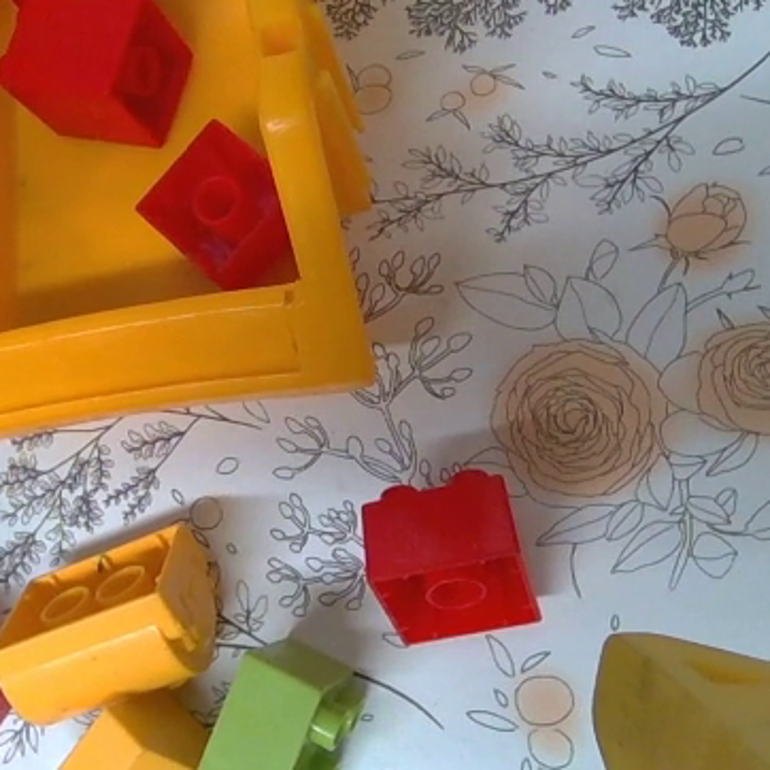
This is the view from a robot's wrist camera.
Q: Can I get the width of the red square plastic brick at pixel (445, 551)? Say it as you would aloud.
A: Three centimetres
Q: Quick check: how far is the red square plastic brick at pixel (445, 551) from the lime green lego at pixel (294, 702)? Say it as you would aloud.
A: Five centimetres
